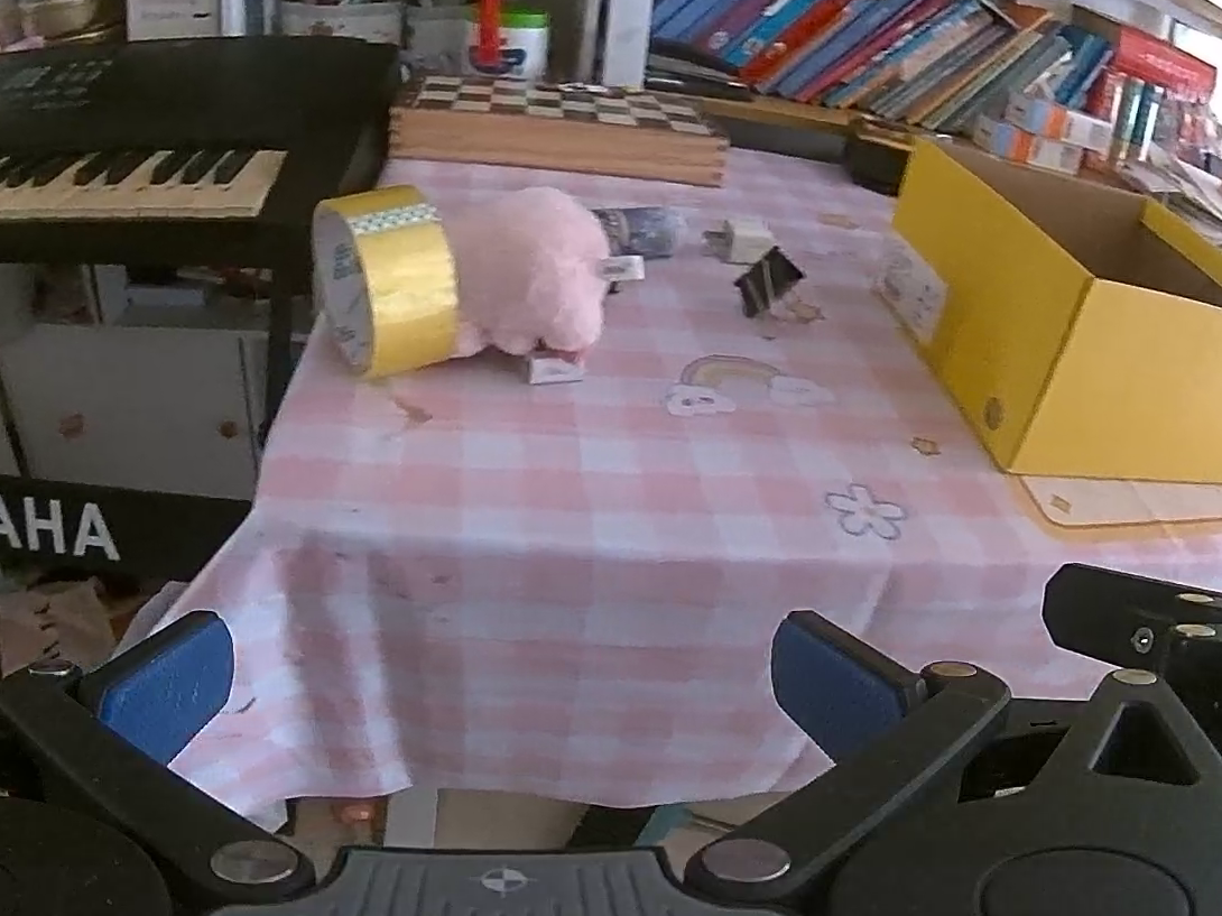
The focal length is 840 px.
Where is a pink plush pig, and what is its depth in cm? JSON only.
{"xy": [536, 275], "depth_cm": 36.7}
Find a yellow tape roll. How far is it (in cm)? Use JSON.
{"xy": [387, 280], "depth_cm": 35.9}
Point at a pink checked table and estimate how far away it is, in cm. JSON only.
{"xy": [642, 482], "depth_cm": 35.7}
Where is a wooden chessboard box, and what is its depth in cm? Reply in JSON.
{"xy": [558, 129], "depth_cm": 65.7}
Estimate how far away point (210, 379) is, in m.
1.055
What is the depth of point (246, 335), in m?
1.016
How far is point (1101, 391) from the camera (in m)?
0.346
